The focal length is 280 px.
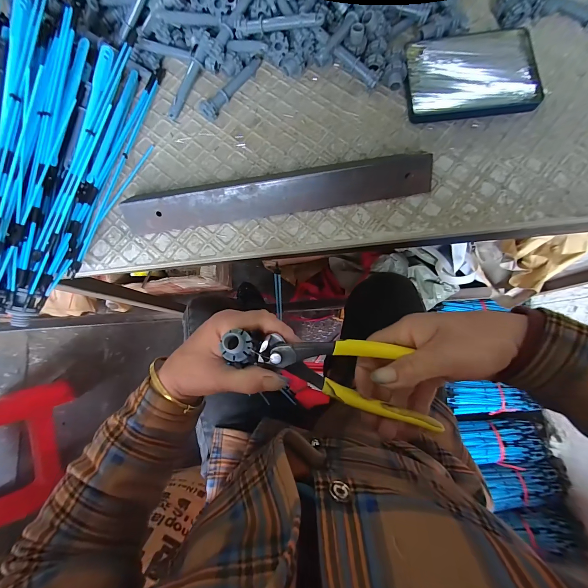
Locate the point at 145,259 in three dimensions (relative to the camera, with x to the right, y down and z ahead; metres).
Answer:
(-0.161, -0.037, 0.308)

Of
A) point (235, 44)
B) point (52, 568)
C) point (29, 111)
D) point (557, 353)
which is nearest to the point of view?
point (557, 353)

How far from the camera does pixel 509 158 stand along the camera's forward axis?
0.289 metres

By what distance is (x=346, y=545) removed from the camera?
16.4 cm

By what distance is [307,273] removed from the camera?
1.059m

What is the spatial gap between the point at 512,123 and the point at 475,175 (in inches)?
2.75

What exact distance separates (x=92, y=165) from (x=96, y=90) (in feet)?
0.254

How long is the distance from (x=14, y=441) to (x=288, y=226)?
4.808 feet

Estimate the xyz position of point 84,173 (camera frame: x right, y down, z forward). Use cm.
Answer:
(-22.2, -12.8, 30.1)

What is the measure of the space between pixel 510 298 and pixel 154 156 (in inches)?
34.54

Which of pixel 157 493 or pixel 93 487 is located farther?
pixel 157 493

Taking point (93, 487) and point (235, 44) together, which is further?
point (235, 44)

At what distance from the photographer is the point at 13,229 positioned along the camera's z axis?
10.25 inches

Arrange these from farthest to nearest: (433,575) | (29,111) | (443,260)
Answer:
1. (443,260)
2. (29,111)
3. (433,575)

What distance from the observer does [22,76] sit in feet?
0.855

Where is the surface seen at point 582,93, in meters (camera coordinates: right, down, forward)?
(0.299, -0.208, 0.294)

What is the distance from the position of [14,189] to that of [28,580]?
1.028 ft

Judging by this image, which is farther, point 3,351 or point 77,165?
point 3,351

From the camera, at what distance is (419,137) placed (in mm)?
303

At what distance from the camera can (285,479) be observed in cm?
19.3

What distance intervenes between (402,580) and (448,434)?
318mm

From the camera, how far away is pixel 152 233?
313mm

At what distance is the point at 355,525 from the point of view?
0.173 meters
